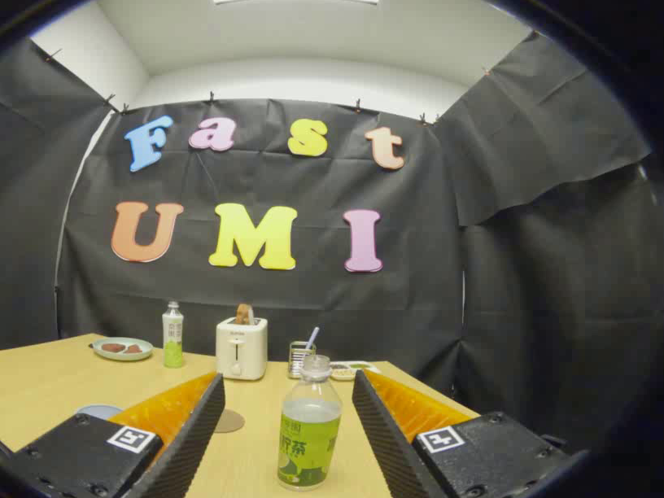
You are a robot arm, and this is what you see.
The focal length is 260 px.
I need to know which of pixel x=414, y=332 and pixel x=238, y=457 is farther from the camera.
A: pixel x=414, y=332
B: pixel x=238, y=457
A

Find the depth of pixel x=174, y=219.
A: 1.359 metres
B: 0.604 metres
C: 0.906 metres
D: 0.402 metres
C

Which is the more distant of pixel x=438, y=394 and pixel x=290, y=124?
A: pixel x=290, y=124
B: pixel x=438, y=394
A

